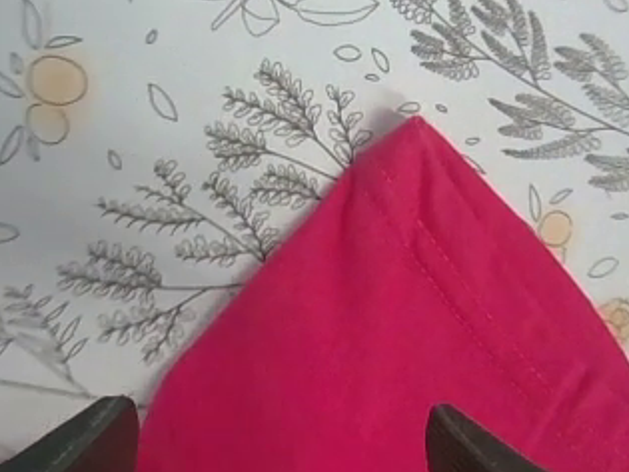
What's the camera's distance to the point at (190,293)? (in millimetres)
200 mm.
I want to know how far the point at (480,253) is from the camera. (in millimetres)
216 mm.
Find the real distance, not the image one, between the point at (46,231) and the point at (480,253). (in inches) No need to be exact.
4 in.
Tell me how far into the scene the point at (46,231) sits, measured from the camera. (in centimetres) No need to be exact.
19 cm.
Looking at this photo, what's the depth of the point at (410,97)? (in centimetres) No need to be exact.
21 cm.
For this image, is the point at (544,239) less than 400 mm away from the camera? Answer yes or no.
Yes.
